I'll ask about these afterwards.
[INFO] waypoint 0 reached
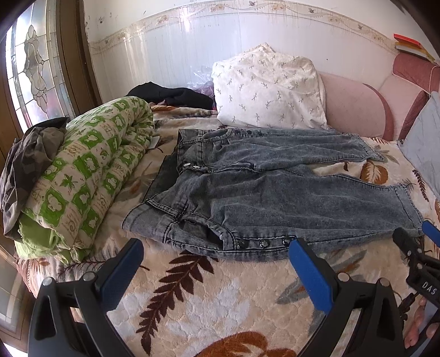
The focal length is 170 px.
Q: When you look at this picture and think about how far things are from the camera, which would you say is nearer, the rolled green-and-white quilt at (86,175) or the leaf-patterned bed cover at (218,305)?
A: leaf-patterned bed cover
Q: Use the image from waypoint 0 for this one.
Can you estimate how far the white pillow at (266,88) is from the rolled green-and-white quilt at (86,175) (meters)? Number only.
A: 0.51
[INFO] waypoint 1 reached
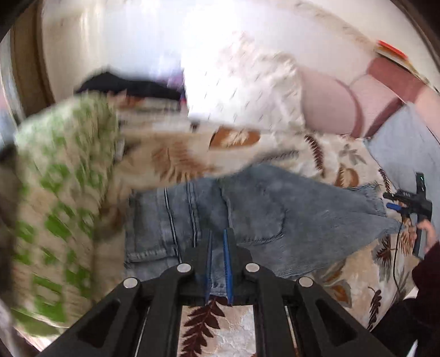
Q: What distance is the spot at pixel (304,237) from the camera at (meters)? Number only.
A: 0.26
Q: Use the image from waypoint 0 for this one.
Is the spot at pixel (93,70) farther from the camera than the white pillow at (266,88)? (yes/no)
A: Yes
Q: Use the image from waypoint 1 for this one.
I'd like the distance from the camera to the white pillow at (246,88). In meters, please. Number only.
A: 0.43
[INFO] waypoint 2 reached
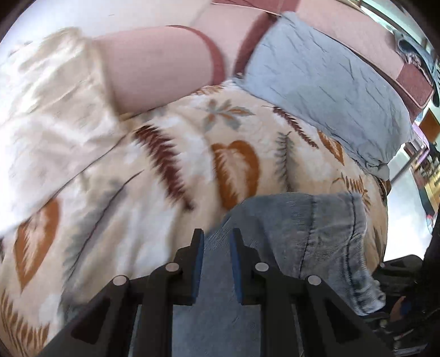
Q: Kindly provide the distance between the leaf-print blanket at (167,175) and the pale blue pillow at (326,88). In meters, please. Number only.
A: 0.53
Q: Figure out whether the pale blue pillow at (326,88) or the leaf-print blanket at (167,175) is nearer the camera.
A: leaf-print blanket
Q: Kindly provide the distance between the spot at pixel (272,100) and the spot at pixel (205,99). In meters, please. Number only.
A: 0.22
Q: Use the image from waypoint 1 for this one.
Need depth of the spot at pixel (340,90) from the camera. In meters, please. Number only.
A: 0.58
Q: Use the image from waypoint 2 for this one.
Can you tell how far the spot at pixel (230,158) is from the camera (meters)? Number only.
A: 0.31
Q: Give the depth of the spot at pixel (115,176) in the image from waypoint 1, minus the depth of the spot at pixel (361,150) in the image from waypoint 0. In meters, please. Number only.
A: -0.08
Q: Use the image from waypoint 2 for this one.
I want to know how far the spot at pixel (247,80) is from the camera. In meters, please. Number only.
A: 0.51
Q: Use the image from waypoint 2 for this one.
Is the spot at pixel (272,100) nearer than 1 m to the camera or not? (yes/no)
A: Yes
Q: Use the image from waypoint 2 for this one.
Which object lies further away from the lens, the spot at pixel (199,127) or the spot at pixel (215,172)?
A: spot at pixel (199,127)
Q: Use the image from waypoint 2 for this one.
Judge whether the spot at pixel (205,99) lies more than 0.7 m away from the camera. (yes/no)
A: No
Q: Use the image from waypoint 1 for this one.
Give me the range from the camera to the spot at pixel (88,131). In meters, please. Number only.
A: 0.22
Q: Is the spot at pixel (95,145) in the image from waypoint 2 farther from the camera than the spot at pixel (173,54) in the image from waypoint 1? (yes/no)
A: No
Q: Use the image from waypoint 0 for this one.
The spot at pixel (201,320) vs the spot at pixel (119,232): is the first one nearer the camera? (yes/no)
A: Yes
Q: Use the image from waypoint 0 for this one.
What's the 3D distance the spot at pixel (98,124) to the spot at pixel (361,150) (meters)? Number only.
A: 0.68
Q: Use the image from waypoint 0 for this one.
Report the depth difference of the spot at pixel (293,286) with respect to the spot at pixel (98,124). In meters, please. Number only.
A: -0.08
